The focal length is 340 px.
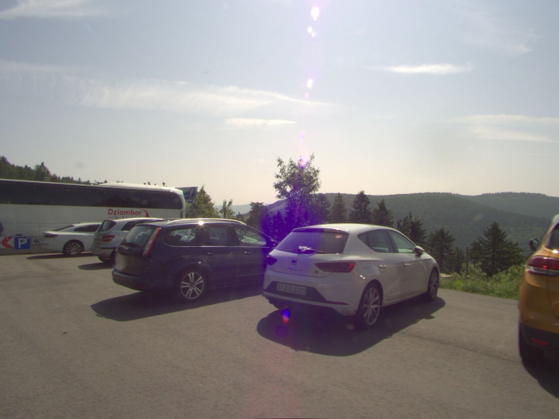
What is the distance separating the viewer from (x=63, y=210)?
18.1 m

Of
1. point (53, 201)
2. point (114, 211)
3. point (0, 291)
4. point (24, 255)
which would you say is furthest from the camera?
point (114, 211)

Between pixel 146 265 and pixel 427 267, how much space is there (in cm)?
507

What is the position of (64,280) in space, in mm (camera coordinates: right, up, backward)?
(-5320, -1705, -8658)

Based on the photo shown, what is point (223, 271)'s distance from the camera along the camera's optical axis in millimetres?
6805

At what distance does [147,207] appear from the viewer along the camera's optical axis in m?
20.8

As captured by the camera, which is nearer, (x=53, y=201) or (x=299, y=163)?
(x=299, y=163)

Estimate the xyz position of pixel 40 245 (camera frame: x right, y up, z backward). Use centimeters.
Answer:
(-1013, -149, -1491)

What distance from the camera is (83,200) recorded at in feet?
61.8

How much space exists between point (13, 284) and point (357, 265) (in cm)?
819

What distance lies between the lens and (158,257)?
6.00 meters

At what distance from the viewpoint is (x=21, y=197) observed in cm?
1660

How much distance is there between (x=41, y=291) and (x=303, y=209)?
10.7 m

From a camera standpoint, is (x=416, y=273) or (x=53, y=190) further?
(x=53, y=190)

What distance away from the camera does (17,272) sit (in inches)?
396

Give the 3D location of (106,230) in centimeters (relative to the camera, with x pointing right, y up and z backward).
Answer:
(-580, -67, -1170)

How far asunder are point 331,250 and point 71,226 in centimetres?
1423

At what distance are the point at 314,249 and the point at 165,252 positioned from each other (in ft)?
9.22

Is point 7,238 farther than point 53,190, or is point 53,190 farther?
point 53,190

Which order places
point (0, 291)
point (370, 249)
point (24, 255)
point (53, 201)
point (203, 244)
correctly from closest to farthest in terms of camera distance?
point (370, 249), point (203, 244), point (0, 291), point (24, 255), point (53, 201)

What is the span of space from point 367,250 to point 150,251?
11.9 feet

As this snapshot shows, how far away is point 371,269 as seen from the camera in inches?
188

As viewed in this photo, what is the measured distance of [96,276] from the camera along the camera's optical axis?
9.30 metres
